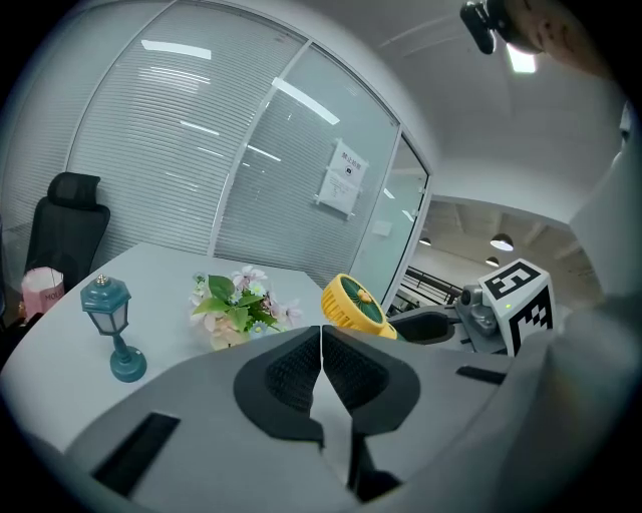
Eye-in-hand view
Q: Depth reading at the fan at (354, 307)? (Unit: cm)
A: about 12.7 cm
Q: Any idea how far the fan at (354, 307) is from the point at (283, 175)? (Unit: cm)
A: about 89.1 cm
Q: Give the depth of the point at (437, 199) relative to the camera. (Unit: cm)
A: about 183.3 cm
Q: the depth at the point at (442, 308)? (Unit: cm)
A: about 16.3 cm
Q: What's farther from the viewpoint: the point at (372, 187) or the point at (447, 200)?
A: the point at (447, 200)
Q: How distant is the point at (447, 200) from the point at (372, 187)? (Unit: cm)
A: about 148.8 cm
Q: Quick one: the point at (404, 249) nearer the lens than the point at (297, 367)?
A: no
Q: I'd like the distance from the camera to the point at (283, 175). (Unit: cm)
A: about 81.6 cm
